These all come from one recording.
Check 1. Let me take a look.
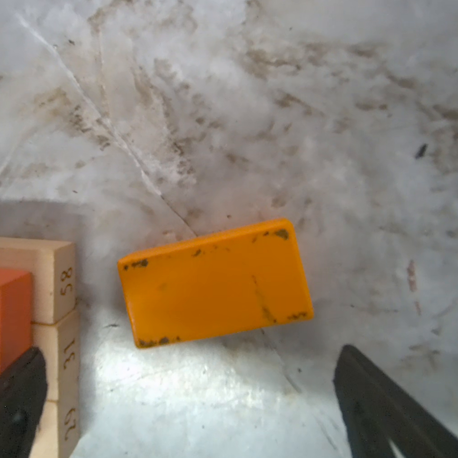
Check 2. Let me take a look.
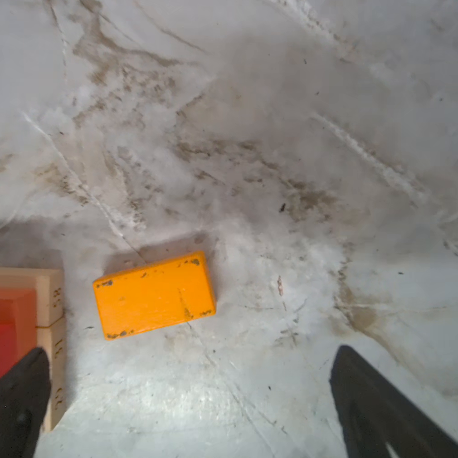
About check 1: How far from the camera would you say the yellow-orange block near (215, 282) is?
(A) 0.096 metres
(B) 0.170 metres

(A)

